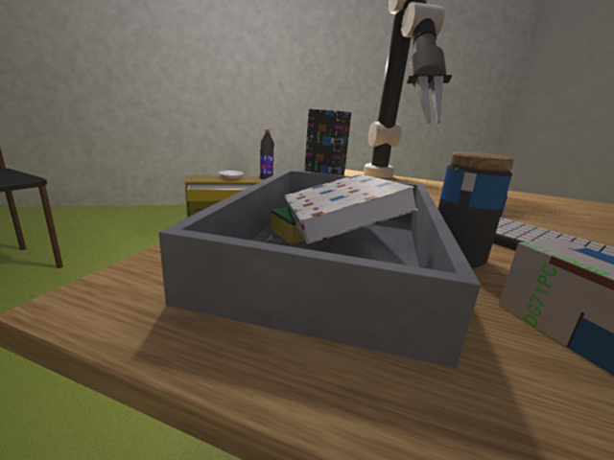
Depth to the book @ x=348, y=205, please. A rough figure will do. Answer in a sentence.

That's 36 cm.

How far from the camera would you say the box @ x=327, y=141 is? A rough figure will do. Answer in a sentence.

It's roughly 62 cm from the lens.

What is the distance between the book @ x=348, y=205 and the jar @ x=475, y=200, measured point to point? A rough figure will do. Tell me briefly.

Just about 16 cm.

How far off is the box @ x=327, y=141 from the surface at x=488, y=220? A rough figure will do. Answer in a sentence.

The distance is about 34 cm.

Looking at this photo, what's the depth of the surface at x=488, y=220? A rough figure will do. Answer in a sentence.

Its depth is about 40 cm.

